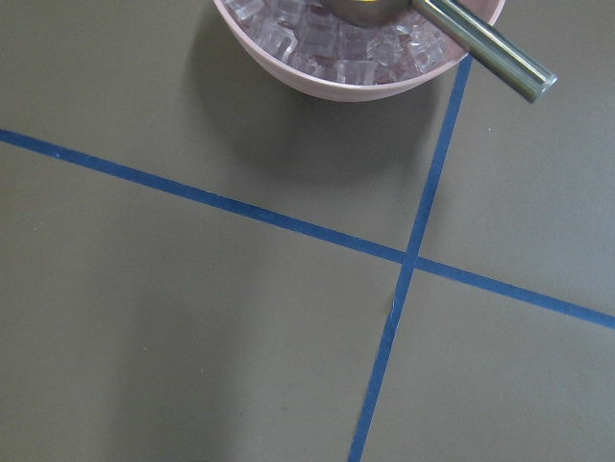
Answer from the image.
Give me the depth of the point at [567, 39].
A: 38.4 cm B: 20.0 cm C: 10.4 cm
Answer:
A: 38.4 cm
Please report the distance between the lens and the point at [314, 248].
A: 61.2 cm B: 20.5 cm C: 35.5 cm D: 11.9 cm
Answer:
C: 35.5 cm
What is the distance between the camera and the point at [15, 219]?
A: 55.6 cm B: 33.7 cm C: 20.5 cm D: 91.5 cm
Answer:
B: 33.7 cm
